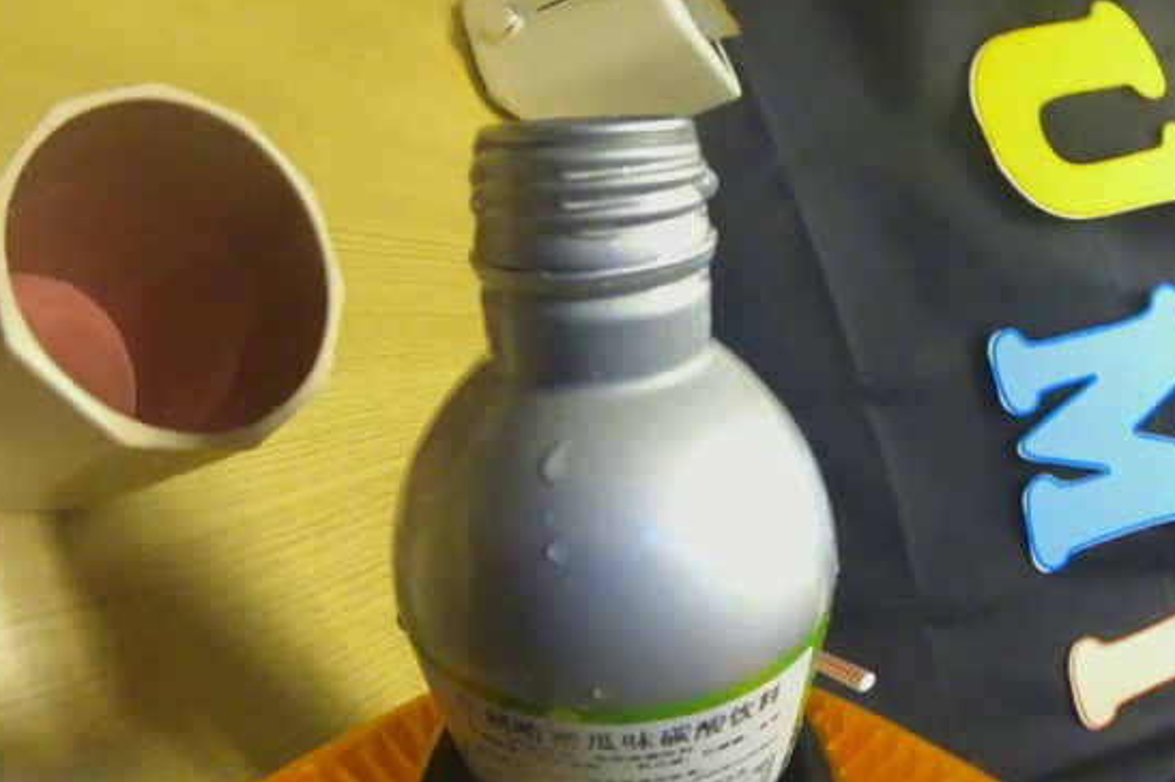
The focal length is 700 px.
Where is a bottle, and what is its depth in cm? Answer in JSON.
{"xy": [617, 563], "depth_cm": 7.5}
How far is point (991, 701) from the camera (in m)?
0.73
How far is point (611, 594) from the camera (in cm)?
7.5
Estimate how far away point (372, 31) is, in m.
0.39
